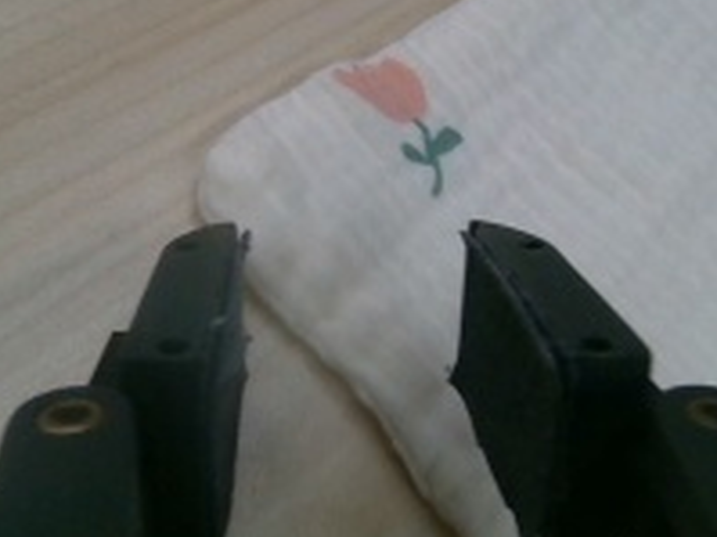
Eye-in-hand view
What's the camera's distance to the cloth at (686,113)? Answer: 17.1 centimeters
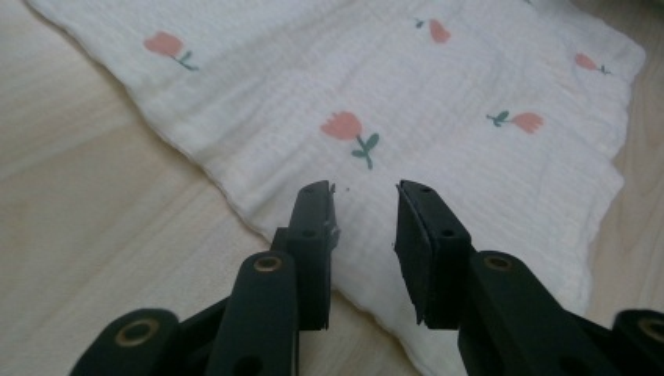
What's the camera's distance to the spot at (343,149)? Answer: 14.5 centimeters
